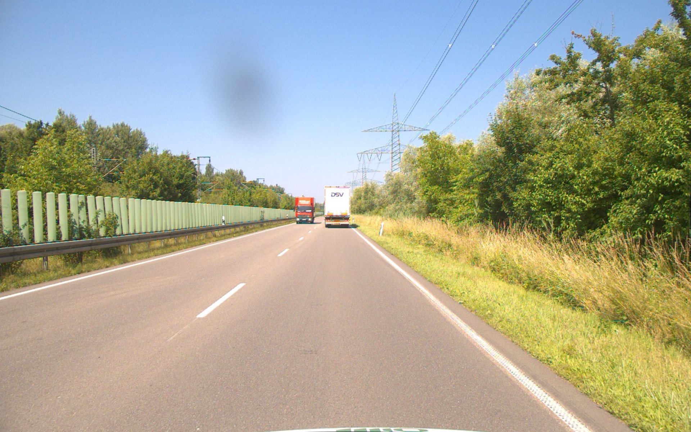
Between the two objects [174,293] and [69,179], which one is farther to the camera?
[69,179]

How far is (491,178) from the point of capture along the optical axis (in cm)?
2590

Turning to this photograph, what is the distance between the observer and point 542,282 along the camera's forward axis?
38.5 feet

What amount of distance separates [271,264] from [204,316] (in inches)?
344

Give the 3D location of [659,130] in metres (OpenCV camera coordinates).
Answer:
(6.38, -1.61, 12.04)

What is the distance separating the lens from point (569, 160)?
54.0ft

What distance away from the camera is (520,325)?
7707 millimetres

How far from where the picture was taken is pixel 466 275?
585 inches

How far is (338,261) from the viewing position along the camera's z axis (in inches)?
726

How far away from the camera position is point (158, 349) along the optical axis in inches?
257

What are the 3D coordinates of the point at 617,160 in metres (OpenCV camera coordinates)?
(6.97, -1.29, 15.20)

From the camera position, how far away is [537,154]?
1988 cm

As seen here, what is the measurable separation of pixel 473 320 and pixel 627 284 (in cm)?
222

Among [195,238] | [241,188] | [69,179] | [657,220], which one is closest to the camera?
[657,220]

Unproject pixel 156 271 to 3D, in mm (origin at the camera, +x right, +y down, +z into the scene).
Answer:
(-5159, 1476, 15360)

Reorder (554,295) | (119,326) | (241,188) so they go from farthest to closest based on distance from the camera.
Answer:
(241,188) > (554,295) > (119,326)

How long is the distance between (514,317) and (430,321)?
3.94ft

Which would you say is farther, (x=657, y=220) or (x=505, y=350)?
(x=657, y=220)

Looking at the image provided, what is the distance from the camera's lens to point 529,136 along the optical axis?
2180 centimetres

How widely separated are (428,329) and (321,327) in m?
1.45

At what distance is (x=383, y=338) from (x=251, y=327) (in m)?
1.88

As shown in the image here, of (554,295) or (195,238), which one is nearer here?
(554,295)

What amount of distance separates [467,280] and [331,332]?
18.7 ft
